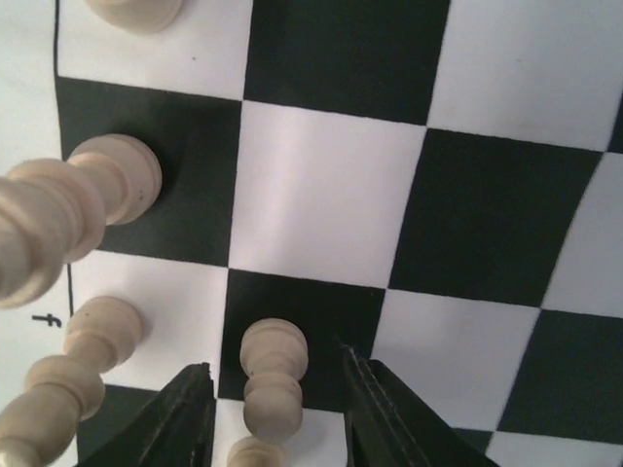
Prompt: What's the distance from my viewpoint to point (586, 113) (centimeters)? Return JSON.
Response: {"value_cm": 8.8}

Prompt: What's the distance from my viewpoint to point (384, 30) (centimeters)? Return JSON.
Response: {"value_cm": 8.1}

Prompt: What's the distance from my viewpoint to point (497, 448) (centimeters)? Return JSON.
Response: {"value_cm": 11.6}

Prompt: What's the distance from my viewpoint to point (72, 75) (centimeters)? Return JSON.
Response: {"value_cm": 7.9}

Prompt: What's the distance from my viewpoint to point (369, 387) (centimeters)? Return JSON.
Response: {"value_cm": 7.9}

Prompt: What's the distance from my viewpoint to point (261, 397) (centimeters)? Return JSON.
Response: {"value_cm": 8.3}

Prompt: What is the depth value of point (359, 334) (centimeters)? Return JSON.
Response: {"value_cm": 10.2}

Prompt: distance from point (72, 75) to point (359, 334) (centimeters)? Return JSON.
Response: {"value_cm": 8.4}

